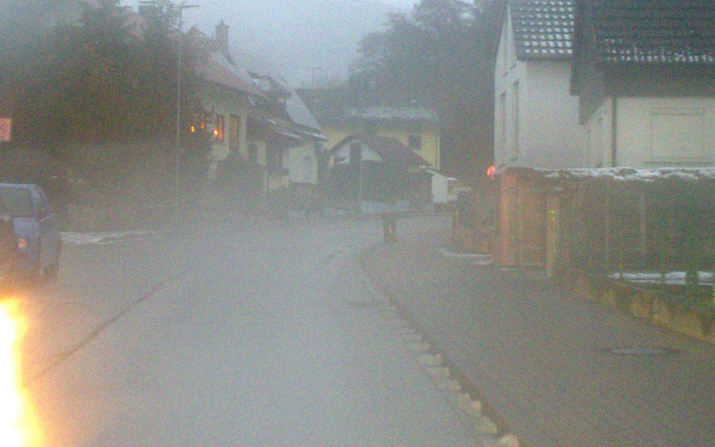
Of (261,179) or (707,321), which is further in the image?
(261,179)

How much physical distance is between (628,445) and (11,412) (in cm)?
387

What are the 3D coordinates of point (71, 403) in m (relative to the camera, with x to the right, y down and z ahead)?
(-1.85, 1.16, 11.04)

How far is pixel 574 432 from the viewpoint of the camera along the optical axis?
948 centimetres

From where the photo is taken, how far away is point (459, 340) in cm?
1492

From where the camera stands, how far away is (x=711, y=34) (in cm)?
3815

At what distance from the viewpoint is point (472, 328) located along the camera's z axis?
1582cm

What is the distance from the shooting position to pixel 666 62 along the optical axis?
3763 centimetres

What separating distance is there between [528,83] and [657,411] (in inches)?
1669

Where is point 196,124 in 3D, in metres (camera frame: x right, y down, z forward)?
(-6.08, -3.69, 64.11)

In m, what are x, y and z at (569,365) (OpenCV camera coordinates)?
(1.58, 1.05, 12.73)

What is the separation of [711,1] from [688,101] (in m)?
2.56

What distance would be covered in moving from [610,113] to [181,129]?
2664 centimetres

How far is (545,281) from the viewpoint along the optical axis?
23.7 m

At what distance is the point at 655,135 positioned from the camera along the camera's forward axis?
38.1 metres

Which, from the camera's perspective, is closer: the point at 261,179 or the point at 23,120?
the point at 23,120

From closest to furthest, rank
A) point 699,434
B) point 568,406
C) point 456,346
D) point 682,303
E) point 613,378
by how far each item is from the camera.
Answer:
point 699,434, point 568,406, point 613,378, point 456,346, point 682,303

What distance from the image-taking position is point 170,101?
2503 inches

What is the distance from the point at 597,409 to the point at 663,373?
1.85 m

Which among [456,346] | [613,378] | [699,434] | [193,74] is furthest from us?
[193,74]

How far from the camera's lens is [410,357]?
14358mm

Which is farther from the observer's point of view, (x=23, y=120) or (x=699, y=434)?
(x=23, y=120)

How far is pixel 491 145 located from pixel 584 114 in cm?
2887
